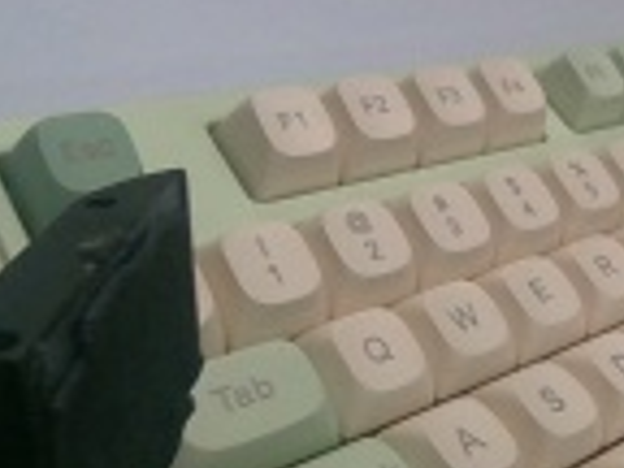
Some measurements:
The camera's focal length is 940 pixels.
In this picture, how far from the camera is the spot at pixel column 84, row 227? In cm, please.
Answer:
~9.3 centimetres.
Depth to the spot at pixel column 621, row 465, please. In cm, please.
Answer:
~14.4 centimetres.
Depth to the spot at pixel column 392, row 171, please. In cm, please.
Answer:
~18.1 centimetres.
